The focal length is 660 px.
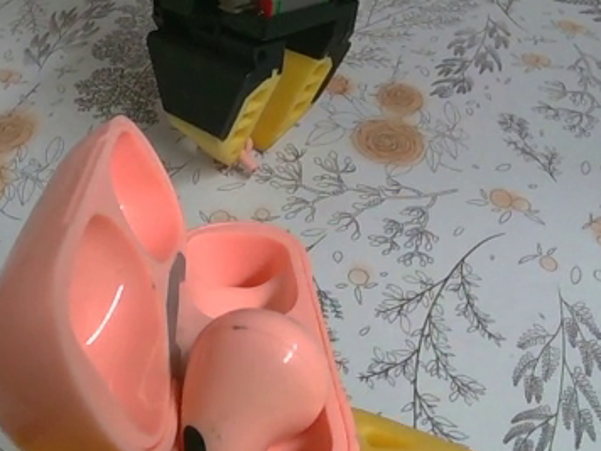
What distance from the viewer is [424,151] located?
1.173ft

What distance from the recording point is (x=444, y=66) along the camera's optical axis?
0.415 m

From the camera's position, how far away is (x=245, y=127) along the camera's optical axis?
0.296m

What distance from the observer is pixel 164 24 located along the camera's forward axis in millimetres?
283

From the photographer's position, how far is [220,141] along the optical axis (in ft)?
0.953

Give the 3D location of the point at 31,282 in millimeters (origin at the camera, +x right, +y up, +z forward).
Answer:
(-23, -5, 55)

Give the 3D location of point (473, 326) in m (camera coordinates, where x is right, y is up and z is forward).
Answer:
(0.071, -0.042, 0.283)

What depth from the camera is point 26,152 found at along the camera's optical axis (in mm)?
323

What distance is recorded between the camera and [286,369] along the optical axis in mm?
64

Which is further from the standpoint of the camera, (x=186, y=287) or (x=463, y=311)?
(x=463, y=311)

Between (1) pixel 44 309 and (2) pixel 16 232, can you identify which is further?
(2) pixel 16 232

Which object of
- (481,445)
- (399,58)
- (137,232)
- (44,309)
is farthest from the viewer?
(399,58)

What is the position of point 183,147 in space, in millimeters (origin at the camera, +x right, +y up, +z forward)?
(-61, 41, 339)

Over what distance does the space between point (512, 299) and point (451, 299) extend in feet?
0.089

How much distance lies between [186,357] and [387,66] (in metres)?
0.357

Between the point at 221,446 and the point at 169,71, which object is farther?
the point at 169,71

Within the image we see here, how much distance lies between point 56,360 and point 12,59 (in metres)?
0.375

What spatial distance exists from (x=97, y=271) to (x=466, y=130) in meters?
0.332

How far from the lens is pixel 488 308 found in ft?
0.954

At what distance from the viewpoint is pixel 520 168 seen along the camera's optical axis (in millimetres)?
357

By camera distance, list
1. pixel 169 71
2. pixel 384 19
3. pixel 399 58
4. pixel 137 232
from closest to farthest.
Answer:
1. pixel 137 232
2. pixel 169 71
3. pixel 399 58
4. pixel 384 19

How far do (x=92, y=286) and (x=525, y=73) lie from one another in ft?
1.319

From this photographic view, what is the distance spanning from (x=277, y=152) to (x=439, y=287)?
10.9 cm
